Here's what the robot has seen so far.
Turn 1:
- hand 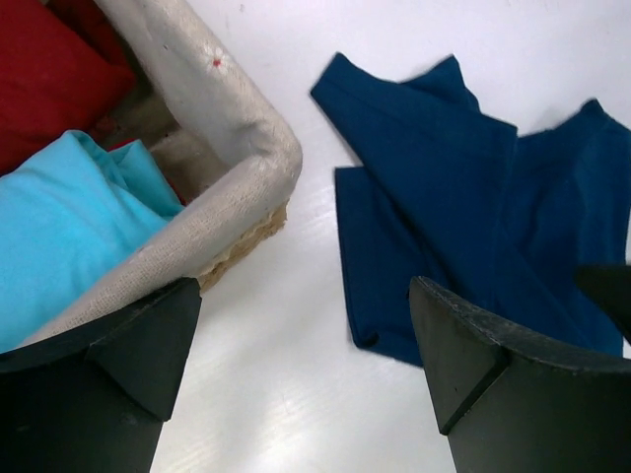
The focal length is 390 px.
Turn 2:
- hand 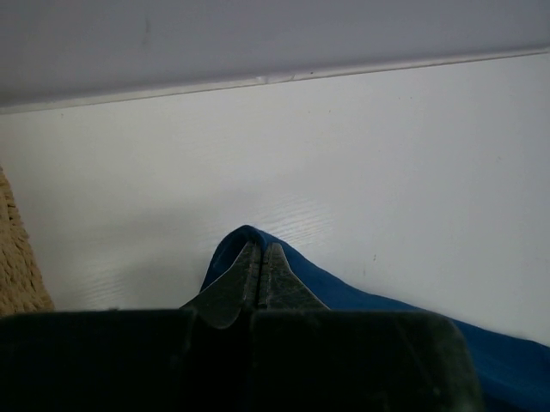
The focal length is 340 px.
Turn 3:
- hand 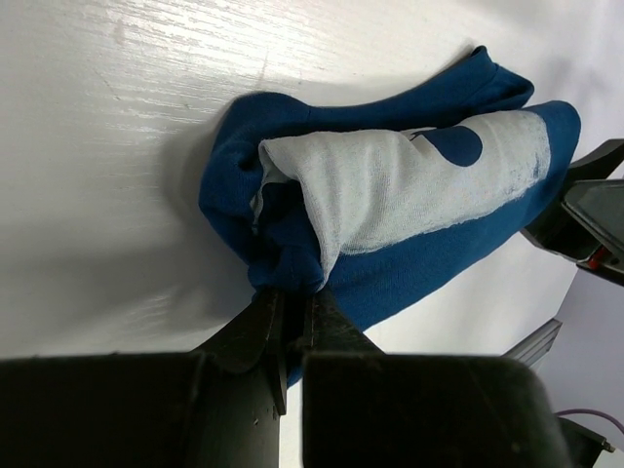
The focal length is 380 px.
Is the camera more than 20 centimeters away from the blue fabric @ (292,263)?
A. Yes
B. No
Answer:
B
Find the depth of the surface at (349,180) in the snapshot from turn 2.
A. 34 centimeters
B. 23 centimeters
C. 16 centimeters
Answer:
A
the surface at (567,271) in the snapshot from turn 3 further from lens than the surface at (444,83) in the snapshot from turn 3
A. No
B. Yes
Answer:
B
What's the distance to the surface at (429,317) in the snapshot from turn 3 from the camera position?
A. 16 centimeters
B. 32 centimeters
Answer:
B
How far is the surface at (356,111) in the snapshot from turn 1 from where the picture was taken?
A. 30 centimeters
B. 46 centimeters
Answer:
A
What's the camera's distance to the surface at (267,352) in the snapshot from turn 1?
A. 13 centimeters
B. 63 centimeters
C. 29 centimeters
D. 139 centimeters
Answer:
C
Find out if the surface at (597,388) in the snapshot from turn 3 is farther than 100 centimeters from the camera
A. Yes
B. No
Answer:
B
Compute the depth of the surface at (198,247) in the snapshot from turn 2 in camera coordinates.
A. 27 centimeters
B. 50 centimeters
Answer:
A
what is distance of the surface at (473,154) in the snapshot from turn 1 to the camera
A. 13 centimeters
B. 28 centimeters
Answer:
B
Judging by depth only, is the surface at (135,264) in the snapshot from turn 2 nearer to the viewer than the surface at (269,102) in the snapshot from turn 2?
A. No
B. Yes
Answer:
B
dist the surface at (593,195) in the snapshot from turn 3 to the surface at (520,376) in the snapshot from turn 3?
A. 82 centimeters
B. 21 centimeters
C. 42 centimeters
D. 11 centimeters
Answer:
B
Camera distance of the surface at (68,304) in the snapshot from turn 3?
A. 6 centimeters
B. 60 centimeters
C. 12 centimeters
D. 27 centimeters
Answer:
C
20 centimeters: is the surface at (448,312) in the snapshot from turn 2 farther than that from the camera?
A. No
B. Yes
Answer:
B
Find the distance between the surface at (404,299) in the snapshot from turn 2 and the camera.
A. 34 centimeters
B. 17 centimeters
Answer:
A
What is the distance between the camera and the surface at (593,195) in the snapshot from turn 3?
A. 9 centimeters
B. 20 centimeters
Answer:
B
